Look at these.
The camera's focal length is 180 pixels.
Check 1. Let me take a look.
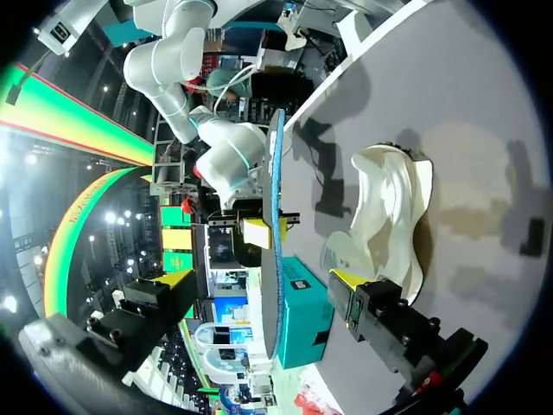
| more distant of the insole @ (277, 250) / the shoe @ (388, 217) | shoe |
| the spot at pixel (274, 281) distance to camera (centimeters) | 15 |
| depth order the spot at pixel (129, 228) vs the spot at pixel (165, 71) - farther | spot at pixel (129, 228) |
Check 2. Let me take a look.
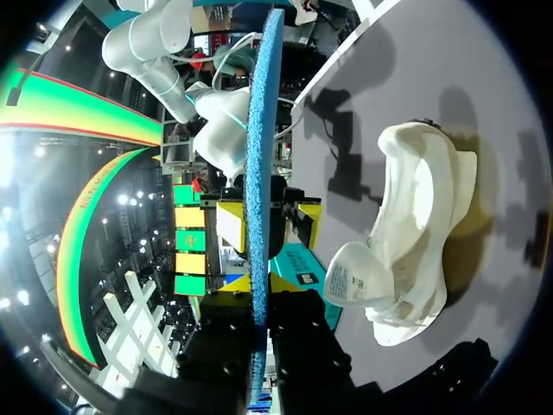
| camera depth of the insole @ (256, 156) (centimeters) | 6 |
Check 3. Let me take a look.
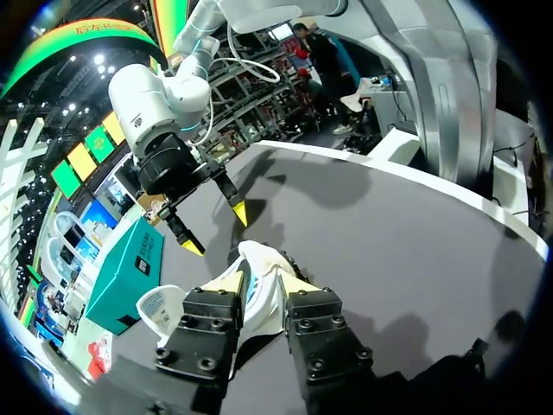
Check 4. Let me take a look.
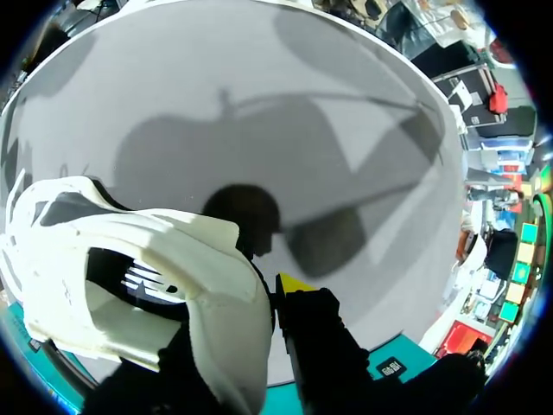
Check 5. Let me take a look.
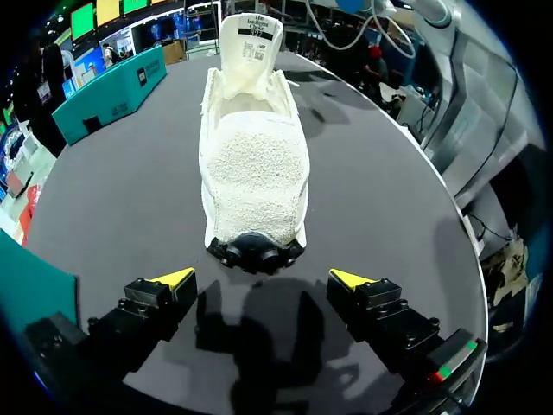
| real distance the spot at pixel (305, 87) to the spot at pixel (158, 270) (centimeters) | 47 |
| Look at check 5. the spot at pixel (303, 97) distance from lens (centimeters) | 34 |
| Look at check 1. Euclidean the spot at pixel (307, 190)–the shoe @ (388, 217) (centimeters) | 48 |
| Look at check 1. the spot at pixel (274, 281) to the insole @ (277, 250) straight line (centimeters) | 3 |
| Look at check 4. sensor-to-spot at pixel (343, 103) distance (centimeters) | 18 |
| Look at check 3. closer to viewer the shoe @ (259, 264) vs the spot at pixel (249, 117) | shoe @ (259, 264) |
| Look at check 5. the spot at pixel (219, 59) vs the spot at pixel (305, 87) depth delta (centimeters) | 20 |
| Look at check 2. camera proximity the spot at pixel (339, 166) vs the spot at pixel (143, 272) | spot at pixel (339, 166) |
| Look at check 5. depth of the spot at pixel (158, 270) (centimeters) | 15 |
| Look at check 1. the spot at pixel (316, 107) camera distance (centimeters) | 54 |
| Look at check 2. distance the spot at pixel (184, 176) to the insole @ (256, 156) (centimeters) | 698 |
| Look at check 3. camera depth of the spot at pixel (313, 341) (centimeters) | 6 |
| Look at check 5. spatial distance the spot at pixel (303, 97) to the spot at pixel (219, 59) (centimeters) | 56 |
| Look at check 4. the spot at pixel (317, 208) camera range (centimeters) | 18 |
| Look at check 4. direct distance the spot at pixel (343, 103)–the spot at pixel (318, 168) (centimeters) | 9 |
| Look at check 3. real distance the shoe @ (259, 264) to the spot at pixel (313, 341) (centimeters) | 13 |
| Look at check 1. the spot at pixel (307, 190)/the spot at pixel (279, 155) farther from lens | spot at pixel (307, 190) |
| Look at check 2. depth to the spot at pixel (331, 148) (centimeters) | 47 |
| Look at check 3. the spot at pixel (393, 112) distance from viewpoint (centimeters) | 77 |
